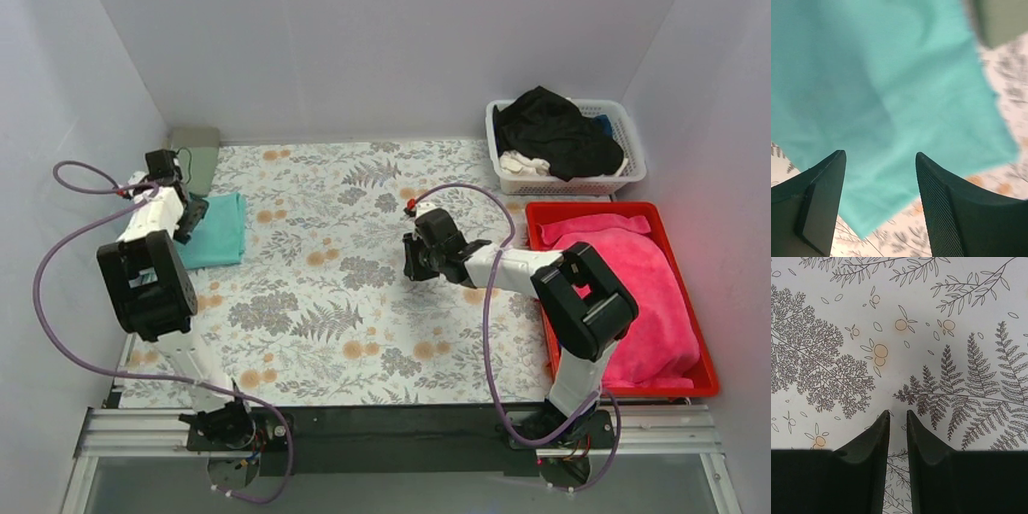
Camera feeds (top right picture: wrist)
The teal t-shirt at (863,80) closer than 0.17 meters to the fingertips?
=> yes
